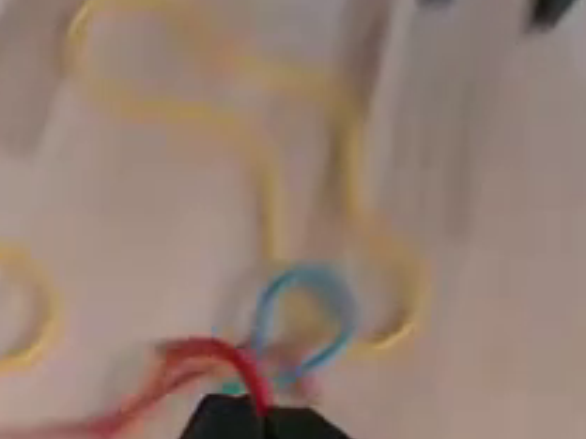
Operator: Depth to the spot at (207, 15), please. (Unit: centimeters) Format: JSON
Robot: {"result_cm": 30.0}
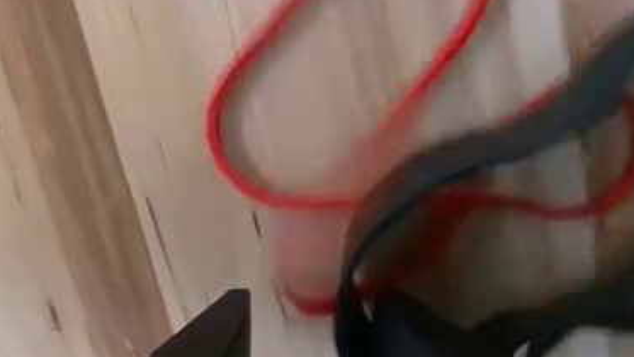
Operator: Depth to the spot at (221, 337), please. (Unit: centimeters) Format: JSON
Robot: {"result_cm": 7.9}
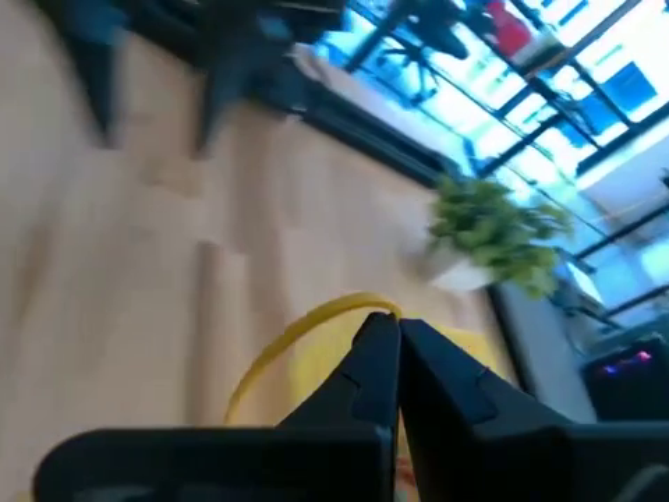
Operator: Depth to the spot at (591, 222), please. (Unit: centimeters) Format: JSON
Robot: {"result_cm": 402.6}
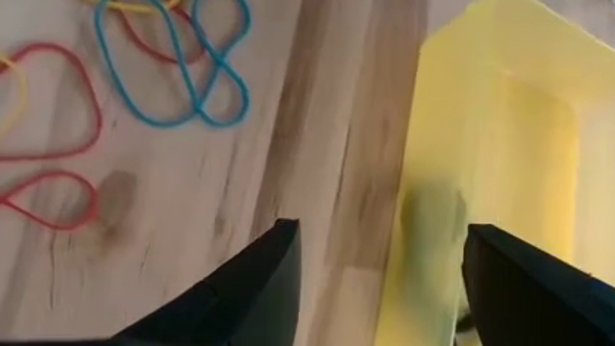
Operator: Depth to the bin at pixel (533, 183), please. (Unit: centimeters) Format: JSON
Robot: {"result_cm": 33.6}
